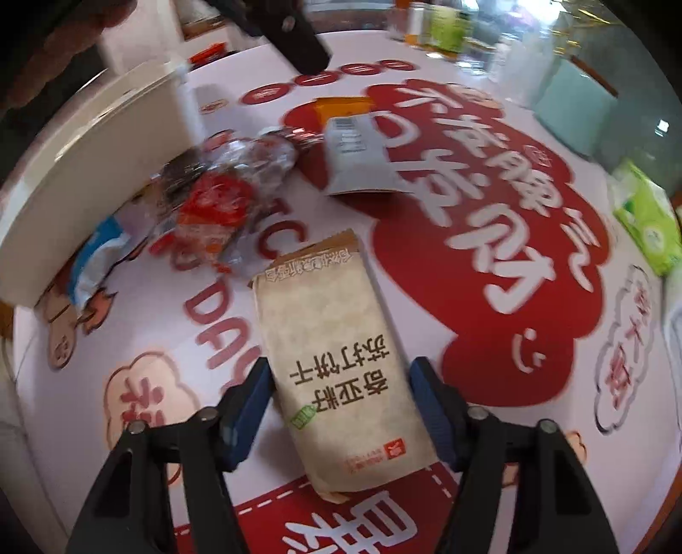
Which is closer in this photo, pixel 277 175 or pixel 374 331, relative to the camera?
pixel 374 331

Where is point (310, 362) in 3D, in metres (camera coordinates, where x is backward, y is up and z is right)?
(-0.113, -0.031, -0.014)

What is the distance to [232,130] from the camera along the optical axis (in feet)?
0.65

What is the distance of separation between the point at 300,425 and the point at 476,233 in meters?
0.15

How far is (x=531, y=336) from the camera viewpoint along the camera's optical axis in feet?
0.42

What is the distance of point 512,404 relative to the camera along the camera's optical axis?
114 millimetres

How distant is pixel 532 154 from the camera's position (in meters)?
0.20

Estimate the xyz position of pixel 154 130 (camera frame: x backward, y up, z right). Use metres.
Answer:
(-0.134, 0.128, -0.148)

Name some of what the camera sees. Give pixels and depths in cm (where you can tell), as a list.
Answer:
- tan cracker pack (337,362): 11.2 cm
- box (98,170)

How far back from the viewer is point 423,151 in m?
0.18

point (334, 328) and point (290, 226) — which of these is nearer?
point (334, 328)

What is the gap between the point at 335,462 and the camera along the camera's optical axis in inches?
3.75

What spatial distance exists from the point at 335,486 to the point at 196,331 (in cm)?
10.9

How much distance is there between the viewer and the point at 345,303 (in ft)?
0.41

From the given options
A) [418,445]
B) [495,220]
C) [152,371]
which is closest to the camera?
[418,445]

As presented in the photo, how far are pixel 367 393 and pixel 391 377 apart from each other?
0.043 feet

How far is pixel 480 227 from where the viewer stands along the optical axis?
156 mm

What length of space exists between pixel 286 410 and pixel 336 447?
0.090 ft
